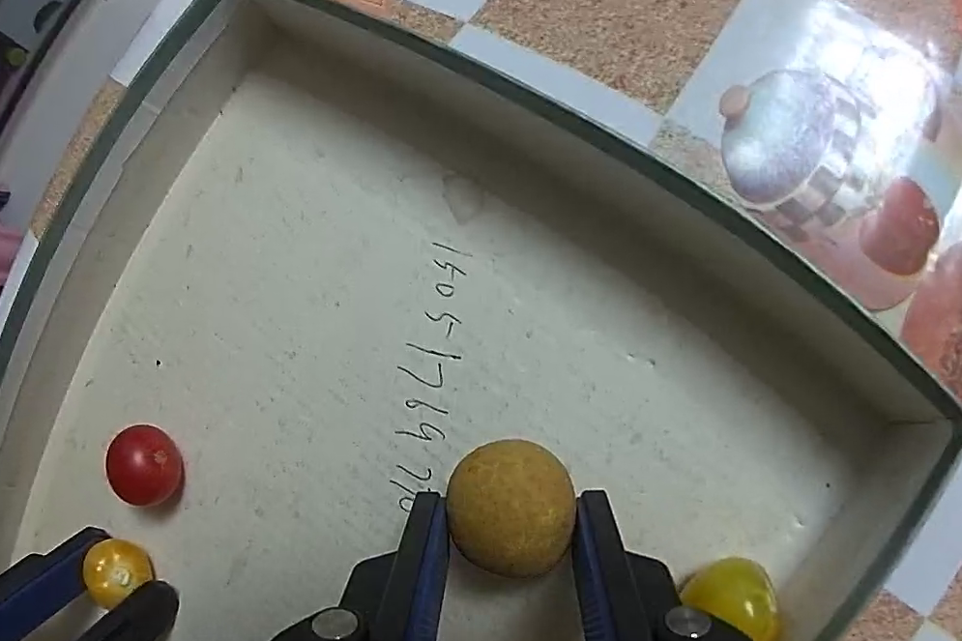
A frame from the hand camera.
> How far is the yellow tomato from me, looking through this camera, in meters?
around 0.11 metres
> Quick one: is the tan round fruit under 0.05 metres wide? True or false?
true
